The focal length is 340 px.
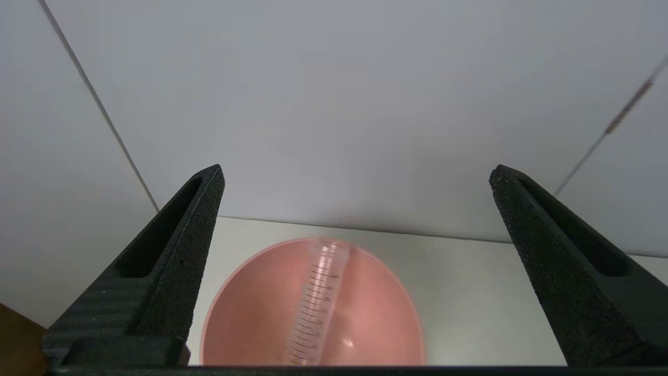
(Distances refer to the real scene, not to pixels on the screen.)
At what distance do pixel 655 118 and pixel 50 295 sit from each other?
83.7cm

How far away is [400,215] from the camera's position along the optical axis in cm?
35.4

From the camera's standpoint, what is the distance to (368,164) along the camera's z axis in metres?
0.299

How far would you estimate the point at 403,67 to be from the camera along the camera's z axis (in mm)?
227

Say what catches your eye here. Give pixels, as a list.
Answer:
- emptied clear tube (319, 302)

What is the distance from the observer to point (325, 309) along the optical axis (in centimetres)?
27.4

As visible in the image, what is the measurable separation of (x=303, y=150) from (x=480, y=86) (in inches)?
5.72

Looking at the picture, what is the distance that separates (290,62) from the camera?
0.749 ft

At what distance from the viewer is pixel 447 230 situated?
36.8 centimetres

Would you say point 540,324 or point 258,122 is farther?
point 540,324

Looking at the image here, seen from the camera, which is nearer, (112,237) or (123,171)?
(123,171)

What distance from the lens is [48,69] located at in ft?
0.786

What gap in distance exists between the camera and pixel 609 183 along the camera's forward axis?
0.300m

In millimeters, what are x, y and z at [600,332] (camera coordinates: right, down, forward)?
(55, 30, 68)

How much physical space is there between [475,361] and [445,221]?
5.23 inches

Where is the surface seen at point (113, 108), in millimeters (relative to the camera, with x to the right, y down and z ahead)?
(-171, -61, 263)

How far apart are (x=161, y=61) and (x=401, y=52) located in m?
0.164

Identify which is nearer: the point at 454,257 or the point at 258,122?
the point at 258,122
